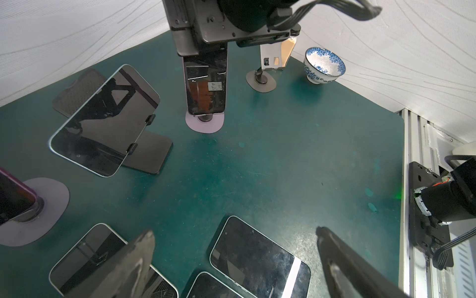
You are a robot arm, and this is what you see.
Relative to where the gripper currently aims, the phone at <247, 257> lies two centimetres right and sixteen centimetres down.
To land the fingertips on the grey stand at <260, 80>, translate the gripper seven centimetres right, three centimetres up and forty-two centimetres forward.
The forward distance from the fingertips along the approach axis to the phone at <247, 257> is nine centimetres.
